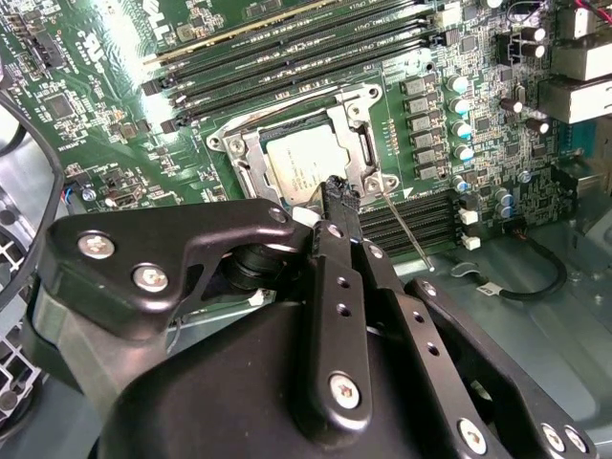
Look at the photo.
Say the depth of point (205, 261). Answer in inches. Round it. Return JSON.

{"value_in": 4}

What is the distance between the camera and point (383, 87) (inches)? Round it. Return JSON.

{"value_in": 8}

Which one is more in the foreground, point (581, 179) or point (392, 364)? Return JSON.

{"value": "point (392, 364)"}

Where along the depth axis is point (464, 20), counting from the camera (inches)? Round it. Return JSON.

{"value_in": 8}

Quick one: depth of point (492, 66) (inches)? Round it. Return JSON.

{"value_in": 8}

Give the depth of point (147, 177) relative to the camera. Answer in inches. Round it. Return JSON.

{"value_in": 9}

